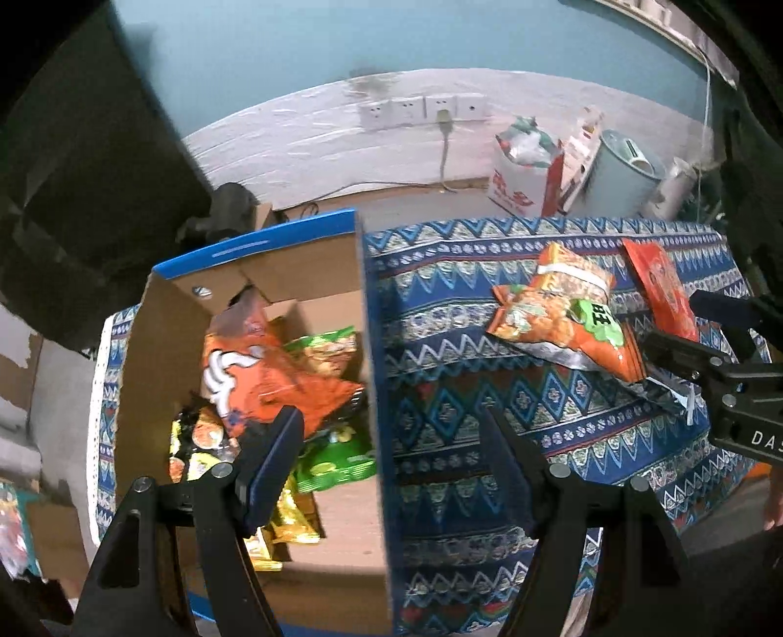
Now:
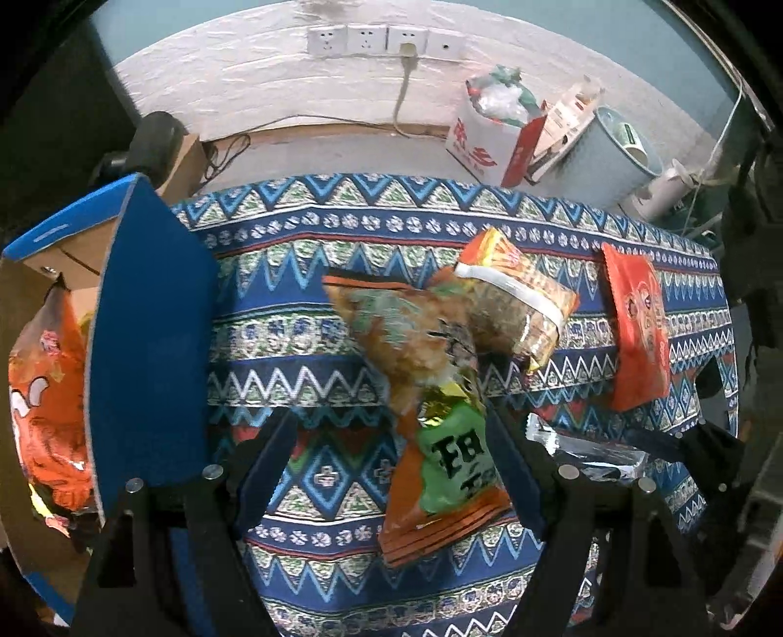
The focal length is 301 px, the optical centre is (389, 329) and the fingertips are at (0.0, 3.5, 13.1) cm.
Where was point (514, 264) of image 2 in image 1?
[571, 259]
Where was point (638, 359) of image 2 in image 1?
[666, 311]
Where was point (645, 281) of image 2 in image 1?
[657, 257]
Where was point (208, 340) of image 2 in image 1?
[381, 333]
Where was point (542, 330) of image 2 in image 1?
[597, 294]
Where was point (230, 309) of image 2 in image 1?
[397, 310]
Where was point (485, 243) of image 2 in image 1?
[551, 251]
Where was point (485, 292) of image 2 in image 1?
[559, 278]
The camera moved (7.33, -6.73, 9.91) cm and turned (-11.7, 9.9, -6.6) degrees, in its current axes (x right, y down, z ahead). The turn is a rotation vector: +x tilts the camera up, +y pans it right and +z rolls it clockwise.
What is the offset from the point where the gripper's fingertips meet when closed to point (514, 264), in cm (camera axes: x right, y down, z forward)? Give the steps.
Same point in image 1: (571, 259)
Lens distortion: too large to triangulate
Estimated depth: about 17.7 cm
Right of the camera: about 8.0 cm
Down from the camera: about -4.2 cm
Offset = (right, down, depth) - fingertips = (8.0, -4.2, 17.7) - (0.0, 3.5, 13.1) = (8.0, -7.7, 4.6) cm
Between the fingers? no
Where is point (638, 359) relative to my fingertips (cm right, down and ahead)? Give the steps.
Same point in image 1: (666, 311)
Lens distortion: large, but it has little effect on this depth
Corrected for the turn = (666, 311) rotated by (11.7, -9.9, 6.6) degrees = (590, 280)
Disparity in y = 280 - 359 = -79 px
Pixels from centre = 280 - 329 = -49 px
Depth = (focal length * move down - pixels from centre * move ahead) / disparity = (301 * (-6.73) - (-49) * 9.91) / (-79) = (-2025.73 - (-485.59)) / (-79) = -1540.14 / (-79) = 19.5 cm
Right of the camera: about 21.8 cm
Down from the camera: about 2.6 cm
Offset = (right, down, depth) - fingertips = (21.8, 2.6, 19.5) - (0.0, 3.5, 13.1) = (21.8, -0.9, 6.4) cm
Between the fingers? no
